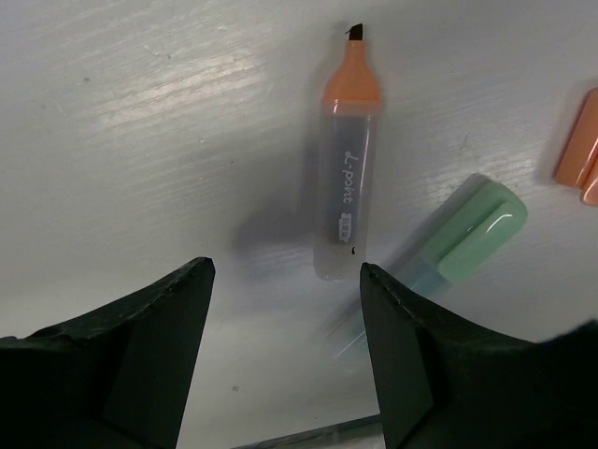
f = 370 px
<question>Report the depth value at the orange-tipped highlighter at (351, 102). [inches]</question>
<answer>~5.4 inches</answer>
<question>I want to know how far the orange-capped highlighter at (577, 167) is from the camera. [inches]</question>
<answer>~5.8 inches</answer>
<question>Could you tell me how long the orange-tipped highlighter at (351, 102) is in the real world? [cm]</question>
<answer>~10.7 centimeters</answer>
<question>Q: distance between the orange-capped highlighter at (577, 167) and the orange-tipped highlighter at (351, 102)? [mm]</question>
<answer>~97 millimeters</answer>
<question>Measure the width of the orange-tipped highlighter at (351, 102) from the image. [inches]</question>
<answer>~0.9 inches</answer>
